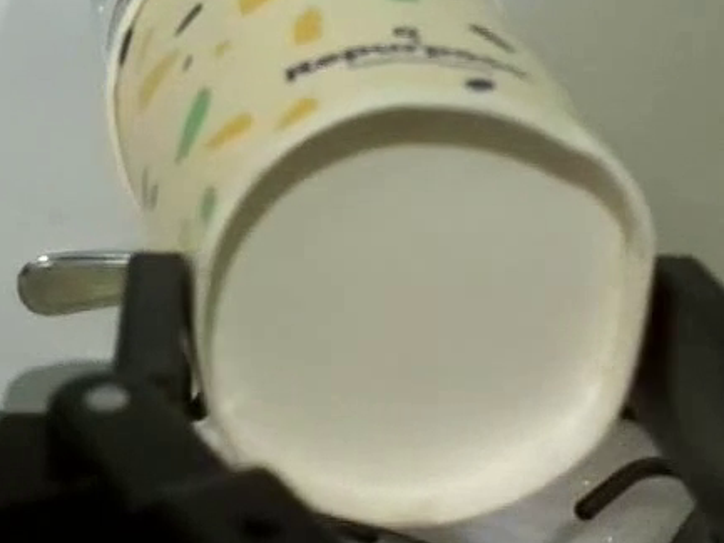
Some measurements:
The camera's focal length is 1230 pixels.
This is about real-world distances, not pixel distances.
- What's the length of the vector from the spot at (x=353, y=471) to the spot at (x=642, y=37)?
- 31.1 cm
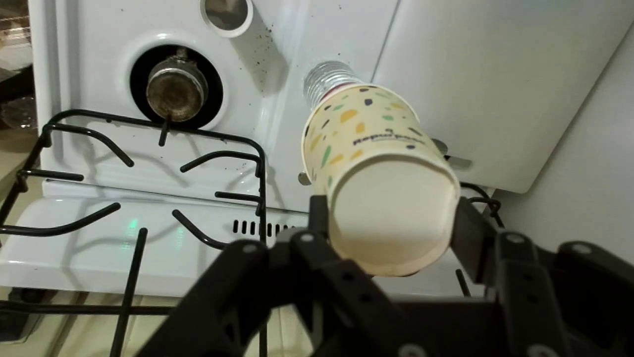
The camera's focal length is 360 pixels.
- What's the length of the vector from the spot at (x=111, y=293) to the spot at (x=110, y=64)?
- 25.9 cm
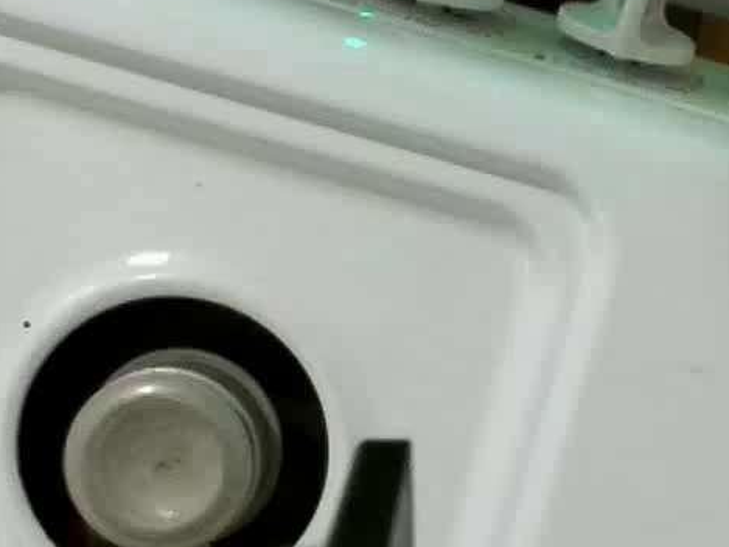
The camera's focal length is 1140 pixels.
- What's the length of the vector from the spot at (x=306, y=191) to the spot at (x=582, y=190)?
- 7.7 cm
